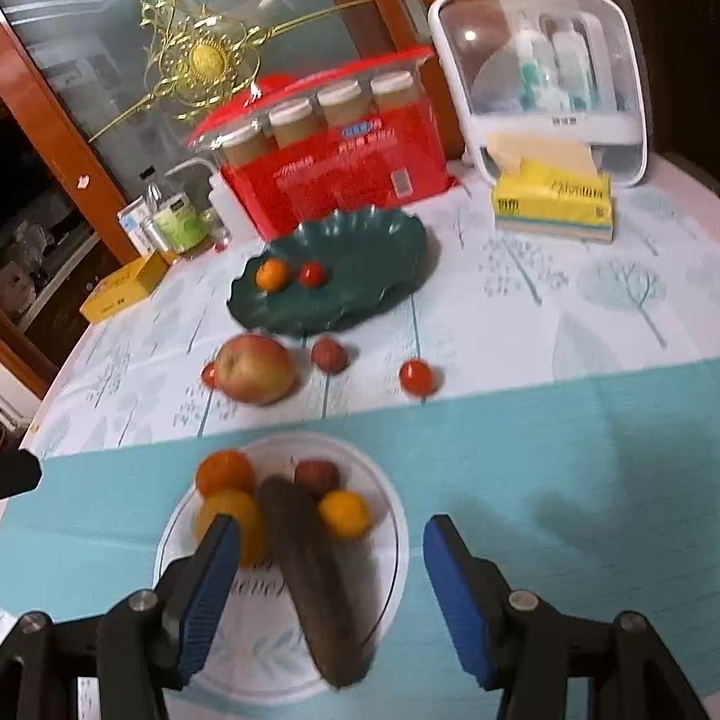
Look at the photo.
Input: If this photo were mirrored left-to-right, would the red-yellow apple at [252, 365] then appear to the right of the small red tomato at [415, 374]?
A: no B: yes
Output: B
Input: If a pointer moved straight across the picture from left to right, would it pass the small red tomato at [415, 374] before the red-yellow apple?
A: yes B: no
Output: B
